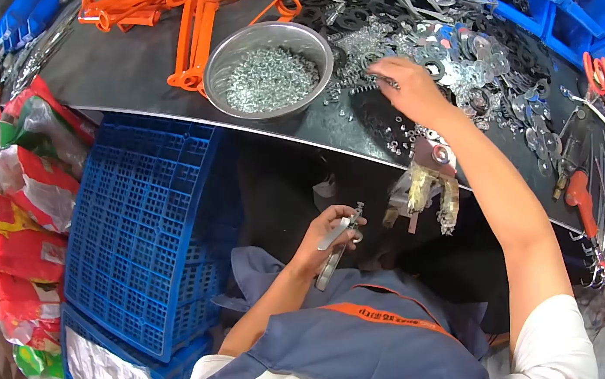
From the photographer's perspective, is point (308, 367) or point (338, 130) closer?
point (308, 367)

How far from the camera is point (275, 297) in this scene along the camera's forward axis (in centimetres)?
40.0

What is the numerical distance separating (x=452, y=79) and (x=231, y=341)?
1.974ft

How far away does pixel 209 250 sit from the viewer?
2.310 feet

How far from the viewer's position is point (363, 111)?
407 mm

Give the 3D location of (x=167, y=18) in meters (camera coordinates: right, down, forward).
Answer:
(-0.336, -0.417, 0.490)

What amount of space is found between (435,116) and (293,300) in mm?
348

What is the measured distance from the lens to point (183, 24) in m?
0.423

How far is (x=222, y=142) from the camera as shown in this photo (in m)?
0.677

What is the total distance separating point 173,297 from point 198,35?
55.1cm

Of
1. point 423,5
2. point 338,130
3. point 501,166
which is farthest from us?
point 423,5

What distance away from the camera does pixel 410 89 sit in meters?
0.307

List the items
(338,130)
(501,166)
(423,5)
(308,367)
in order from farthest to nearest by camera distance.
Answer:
(423,5)
(338,130)
(501,166)
(308,367)

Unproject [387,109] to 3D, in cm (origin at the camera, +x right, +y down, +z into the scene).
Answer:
(13.5, -13.1, 40.6)

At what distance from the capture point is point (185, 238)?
0.554m

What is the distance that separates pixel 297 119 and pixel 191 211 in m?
0.329

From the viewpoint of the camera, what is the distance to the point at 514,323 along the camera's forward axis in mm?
217

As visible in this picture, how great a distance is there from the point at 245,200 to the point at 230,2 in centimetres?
45.4

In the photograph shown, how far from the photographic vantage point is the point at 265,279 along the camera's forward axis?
1.447 ft

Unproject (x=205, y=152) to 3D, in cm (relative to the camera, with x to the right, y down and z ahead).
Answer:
(-22.9, -8.9, 59.7)

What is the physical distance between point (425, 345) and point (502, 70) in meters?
0.527
